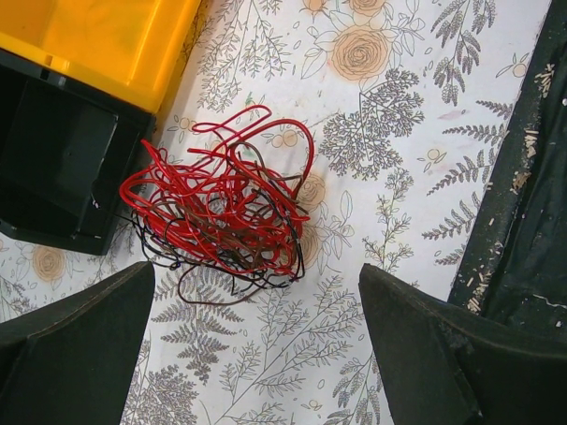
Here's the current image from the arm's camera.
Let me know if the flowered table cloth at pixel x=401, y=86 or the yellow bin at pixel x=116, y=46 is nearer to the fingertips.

The flowered table cloth.

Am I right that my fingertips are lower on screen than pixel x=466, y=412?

No.

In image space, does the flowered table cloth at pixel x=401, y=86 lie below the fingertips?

No.

